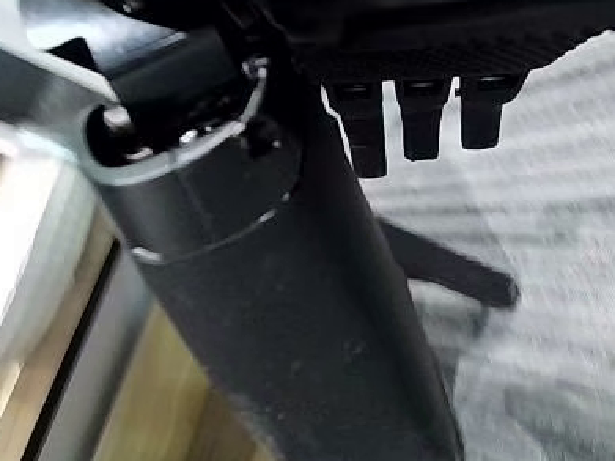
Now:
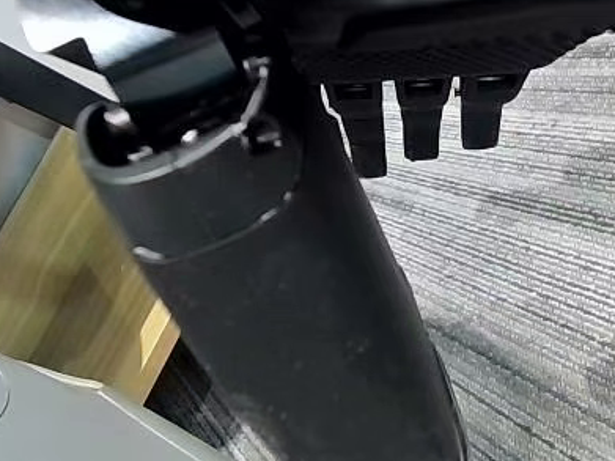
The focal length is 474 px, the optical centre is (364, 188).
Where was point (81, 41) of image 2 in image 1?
on the gripper
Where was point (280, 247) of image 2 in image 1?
on the gripper
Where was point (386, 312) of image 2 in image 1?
on the gripper
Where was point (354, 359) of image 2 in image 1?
on the gripper
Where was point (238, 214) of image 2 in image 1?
on the gripper
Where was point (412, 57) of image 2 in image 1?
on the gripper
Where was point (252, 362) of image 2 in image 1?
on the gripper
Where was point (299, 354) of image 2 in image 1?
on the gripper
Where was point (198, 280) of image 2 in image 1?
on the gripper
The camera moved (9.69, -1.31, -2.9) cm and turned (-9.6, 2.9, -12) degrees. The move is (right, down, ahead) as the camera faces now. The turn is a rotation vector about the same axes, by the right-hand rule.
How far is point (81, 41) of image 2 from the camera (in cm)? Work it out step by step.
Match in image 1: it moves with the camera, so can't triangulate
Estimated depth ~ 5.8 cm
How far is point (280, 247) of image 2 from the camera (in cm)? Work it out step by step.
Match in image 1: it moves with the camera, so can't triangulate
Estimated depth ~ 6.8 cm
